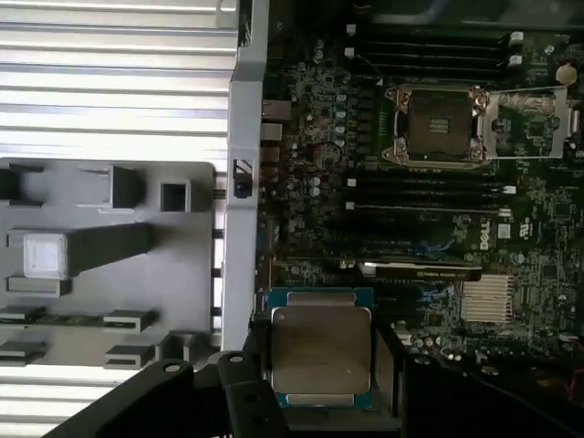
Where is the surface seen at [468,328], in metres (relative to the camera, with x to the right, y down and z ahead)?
(0.167, 0.100, 0.341)

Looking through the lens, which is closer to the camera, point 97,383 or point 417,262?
point 417,262

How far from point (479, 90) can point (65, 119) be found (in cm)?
40.2

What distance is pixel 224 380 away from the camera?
0.100m

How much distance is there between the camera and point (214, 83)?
355 mm

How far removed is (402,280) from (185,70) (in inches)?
11.56

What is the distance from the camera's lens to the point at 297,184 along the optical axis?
0.335 metres

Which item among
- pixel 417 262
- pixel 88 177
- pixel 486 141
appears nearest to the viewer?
pixel 417 262

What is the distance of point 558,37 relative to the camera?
1.081ft

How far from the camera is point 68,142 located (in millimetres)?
360

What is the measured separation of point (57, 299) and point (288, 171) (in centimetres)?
26.7

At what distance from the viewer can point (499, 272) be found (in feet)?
1.110

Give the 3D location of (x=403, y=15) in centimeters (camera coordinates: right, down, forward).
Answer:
(9.9, -18.7, 32.0)

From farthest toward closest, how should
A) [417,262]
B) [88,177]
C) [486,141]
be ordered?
1. [88,177]
2. [486,141]
3. [417,262]

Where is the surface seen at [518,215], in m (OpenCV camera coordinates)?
(0.213, -0.007, 0.337)

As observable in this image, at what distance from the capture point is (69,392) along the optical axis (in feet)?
1.225

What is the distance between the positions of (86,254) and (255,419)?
0.208m

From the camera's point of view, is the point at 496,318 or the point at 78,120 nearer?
the point at 496,318

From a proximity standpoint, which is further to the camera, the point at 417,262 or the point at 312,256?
the point at 312,256

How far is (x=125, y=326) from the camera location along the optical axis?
339mm

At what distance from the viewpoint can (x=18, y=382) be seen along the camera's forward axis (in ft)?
1.224

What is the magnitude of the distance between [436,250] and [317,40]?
0.223 meters

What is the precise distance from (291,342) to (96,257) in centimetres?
17.5
